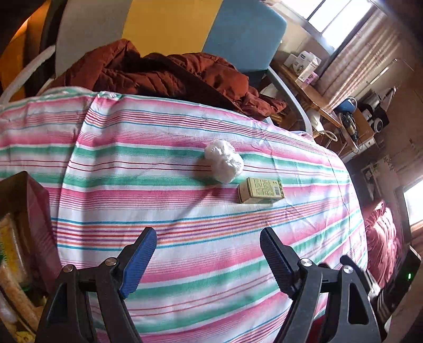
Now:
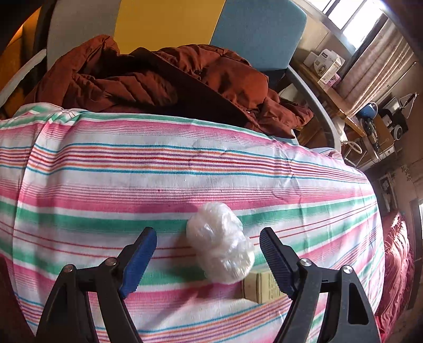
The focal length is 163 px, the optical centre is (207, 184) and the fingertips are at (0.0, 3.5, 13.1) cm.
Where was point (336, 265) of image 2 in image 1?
[309, 205]
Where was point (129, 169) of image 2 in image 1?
[166, 125]
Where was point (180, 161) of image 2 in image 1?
[196, 123]
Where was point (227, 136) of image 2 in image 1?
[221, 113]
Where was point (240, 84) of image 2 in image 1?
[229, 82]
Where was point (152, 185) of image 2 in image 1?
[181, 133]
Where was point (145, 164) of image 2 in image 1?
[176, 123]
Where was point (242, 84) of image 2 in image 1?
[230, 82]
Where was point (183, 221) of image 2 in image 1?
[200, 152]
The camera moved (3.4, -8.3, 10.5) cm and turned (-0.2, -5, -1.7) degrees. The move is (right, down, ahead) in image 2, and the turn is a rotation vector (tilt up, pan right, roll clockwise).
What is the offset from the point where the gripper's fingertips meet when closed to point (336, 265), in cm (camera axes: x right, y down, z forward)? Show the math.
In image 1: (309, 205)
Lens distortion: too large to triangulate
Depth ≈ 18.1 cm
Right of the camera ≈ 21.4 cm
Down from the camera ≈ 13.6 cm
From the fingertips = (right, down, depth) − fingertips = (21.4, 13.6, 18.1) − (0.0, 3.5, 13.1) = (21.4, 10.1, 5.0) cm
Between the fingers? no
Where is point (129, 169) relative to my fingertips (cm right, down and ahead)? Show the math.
In image 1: (166, 125)
Lens distortion: small
Corrected for the turn = (166, 125) rotated by (0.2, 5, 1.7) degrees = (183, 124)
Parallax in x = 183 − 129 = 54 px
Pixels from centre = 183 − 207 = -24 px
Depth = (focal length × move right − pixels from centre × move ahead) / parallax = (163 × 3.4 − (-24) × 10.5) / 54 = (554.2 − (-252)) / 54 = 806.2 / 54 = 14.9 cm
Right of the camera ≈ -7.9 cm
Down from the camera ≈ -1.5 cm
From the fingertips = (right, down, depth) − fingertips = (-7.9, -1.5, 14.9) − (0.0, 3.5, 13.1) = (-7.9, -5.0, 1.8) cm
Between the fingers? no
